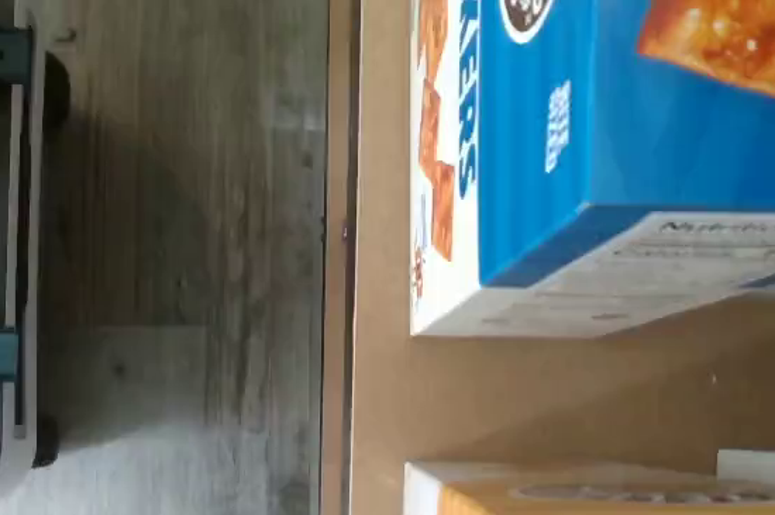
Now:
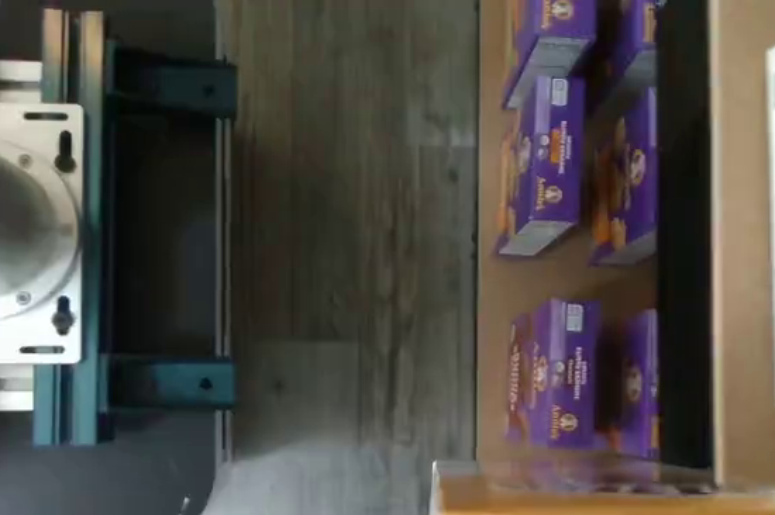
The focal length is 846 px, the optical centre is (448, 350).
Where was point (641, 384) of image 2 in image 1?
hidden
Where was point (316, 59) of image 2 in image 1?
[166, 40]
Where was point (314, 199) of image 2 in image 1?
[162, 181]
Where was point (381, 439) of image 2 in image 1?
[229, 426]
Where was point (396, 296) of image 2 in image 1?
[247, 280]
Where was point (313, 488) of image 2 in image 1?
[156, 476]
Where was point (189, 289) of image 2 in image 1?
out of view
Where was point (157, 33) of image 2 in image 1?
out of view
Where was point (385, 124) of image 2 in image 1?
[237, 107]
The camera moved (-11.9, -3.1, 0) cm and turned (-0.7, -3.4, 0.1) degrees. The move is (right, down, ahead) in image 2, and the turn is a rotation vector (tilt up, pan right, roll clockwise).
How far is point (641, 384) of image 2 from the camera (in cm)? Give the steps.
In image 1: hidden, so can't triangulate
Depth ≈ 80.1 cm
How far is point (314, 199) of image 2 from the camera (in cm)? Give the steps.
In image 1: (162, 181)
Lens distortion: small
With the camera's turn undone = (162, 181) rotated by (0.7, 3.4, -0.1) degrees = (216, 174)
Disparity in x = 216 - 314 = -98 px
Pixels from centre = 216 - 448 = -232 px
Depth = (focal length · move right - pixels from centre · move ahead) / disparity = (846 · (-11.9) - (-232) · 0) / (-98) = (-10067.4 - 0) / (-98) = -10067.4 / (-98) = 102.7 cm
